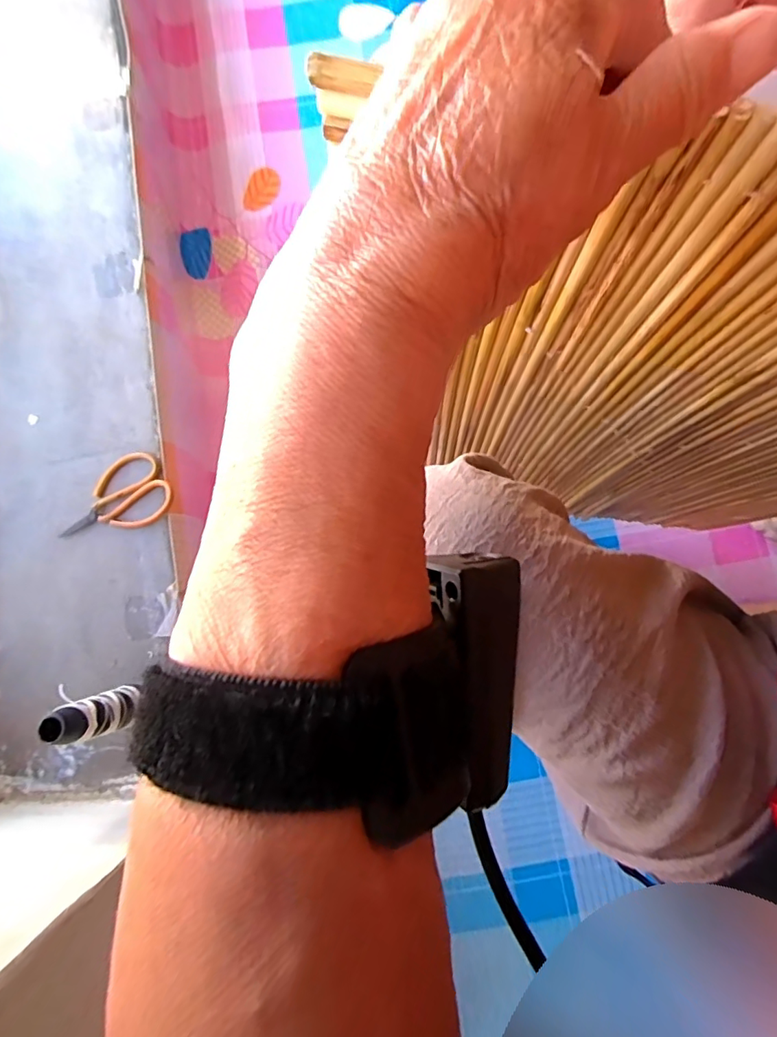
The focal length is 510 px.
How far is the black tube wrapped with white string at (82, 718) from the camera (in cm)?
44.3
